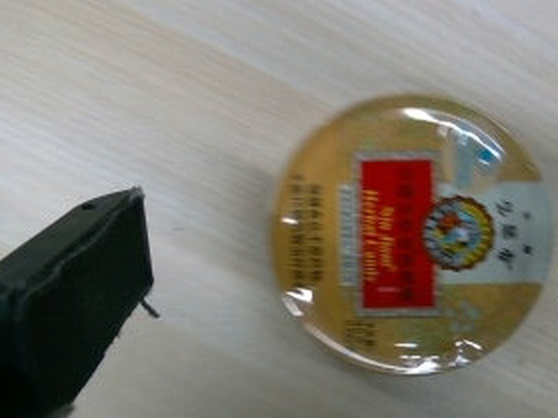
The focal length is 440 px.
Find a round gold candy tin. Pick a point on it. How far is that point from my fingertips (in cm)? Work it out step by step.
Where the fingertips would meet: pixel (355, 202), depth ~ 11.2 cm
Round gold candy tin: pixel (411, 221), depth ~ 10.4 cm
Forward = object depth - fingertip depth = 10.4 - 11.2 = -0.8 cm
Right of the fingertips ~ 1.3 cm
Down from the fingertips ~ 0.4 cm
Distance = sqrt(forward**2 + right**2 + down**2) = sqrt((-0.8)**2 + 1.3**2 + 0.4**2) = 1.6 cm
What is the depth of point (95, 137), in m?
0.132
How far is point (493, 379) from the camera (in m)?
0.129
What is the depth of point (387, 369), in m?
0.105
